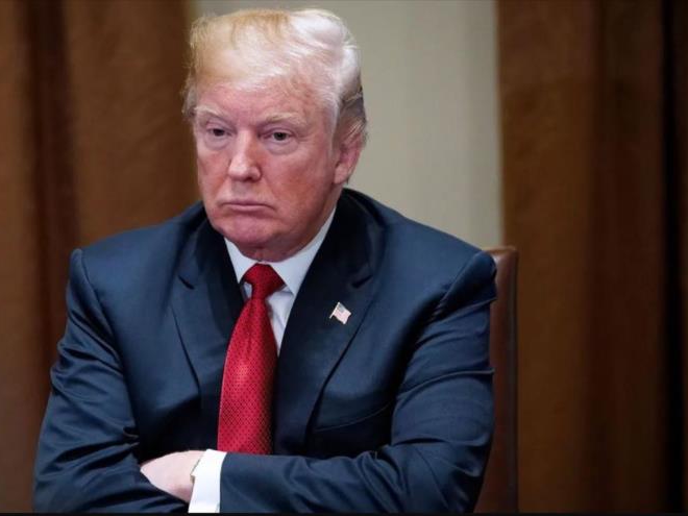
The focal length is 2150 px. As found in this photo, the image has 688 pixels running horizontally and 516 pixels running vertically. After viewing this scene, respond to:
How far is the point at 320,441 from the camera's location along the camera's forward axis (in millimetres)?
3648

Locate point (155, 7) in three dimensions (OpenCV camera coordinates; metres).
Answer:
(-0.49, -0.65, 5.60)

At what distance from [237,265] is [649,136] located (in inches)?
82.2

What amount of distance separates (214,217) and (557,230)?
2.23 meters

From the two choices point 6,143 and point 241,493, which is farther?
point 6,143

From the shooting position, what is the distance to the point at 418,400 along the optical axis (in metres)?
3.54

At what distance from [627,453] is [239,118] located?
2612 millimetres

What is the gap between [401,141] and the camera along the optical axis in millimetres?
6017

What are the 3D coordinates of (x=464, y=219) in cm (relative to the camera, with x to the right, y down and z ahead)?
(34, -11, 605)

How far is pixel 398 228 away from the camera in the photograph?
3.99 m

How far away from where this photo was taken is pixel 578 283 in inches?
224

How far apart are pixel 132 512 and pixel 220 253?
664 millimetres

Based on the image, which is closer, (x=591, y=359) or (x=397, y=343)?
(x=397, y=343)

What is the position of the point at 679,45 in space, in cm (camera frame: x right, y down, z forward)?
(88, -56, 564)

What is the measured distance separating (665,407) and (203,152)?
8.26ft

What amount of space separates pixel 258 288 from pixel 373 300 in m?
0.20

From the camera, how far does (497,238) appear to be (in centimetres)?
602

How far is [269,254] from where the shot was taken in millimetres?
3797

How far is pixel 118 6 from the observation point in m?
5.59

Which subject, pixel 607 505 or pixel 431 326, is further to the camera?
pixel 607 505

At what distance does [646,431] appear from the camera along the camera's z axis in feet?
19.1
